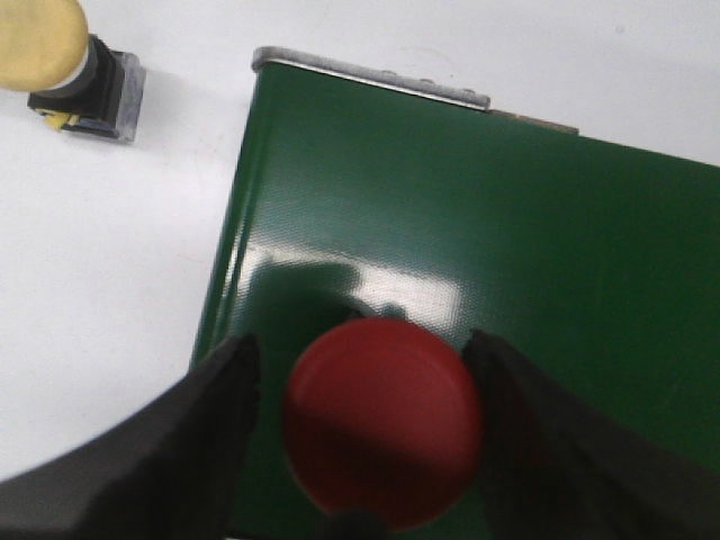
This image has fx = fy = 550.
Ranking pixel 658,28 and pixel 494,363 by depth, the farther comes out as pixel 658,28.
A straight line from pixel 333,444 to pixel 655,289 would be 5.3 inches long.
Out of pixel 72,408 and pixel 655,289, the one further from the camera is pixel 72,408.
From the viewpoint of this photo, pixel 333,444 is 4.2 inches away.
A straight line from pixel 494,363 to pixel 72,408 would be 7.8 inches long.
